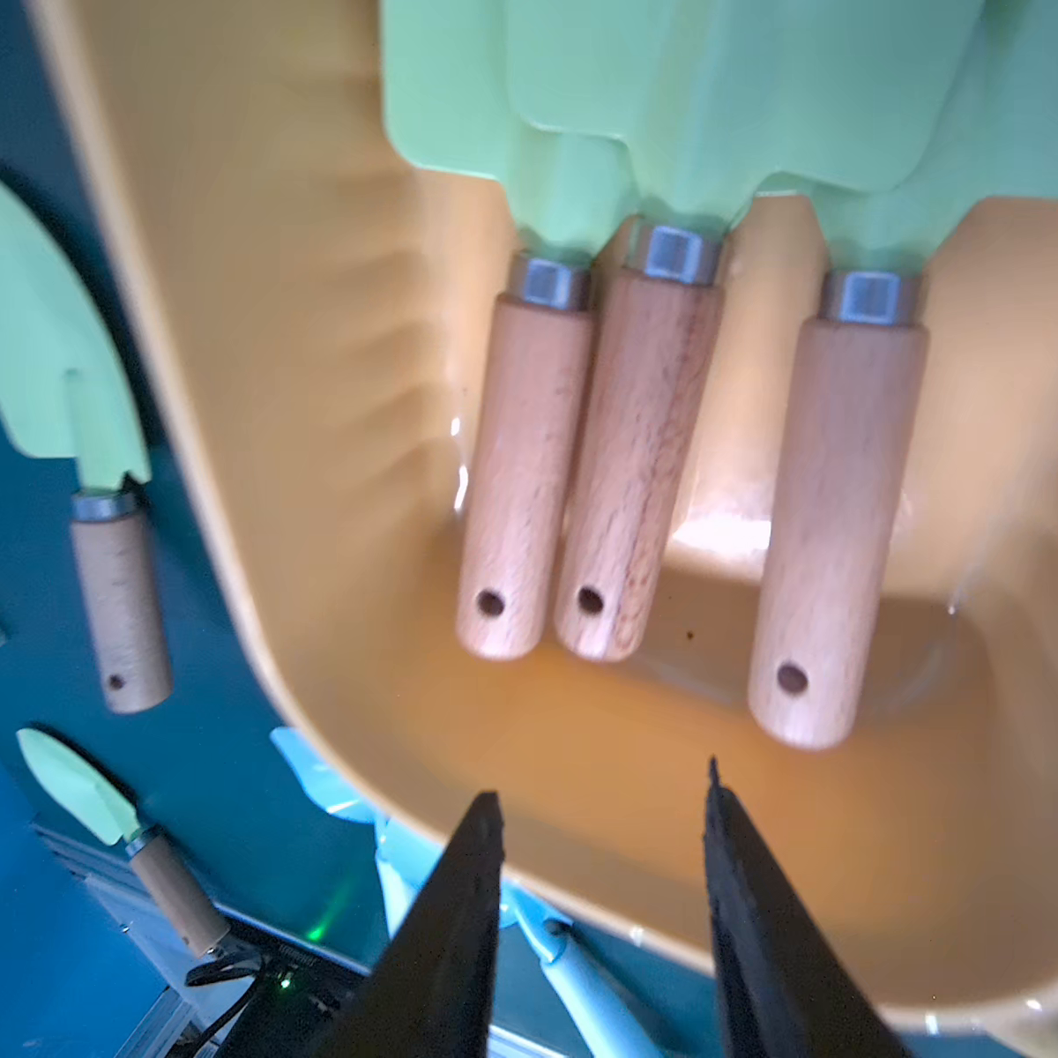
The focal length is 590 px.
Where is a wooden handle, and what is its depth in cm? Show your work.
Pixel: (858, 372)
Edge pixels: (789, 743), (867, 325)
Span in pixels = √((867 - 789)² + (743 - 325)²) = 425 px
True span ≈ 7.4 cm
Distance = focal length · true span / span in pixels = 590 · 7.4 / 425 = 10.3 cm
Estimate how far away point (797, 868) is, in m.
0.128
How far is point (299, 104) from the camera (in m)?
0.094
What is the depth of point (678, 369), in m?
0.107
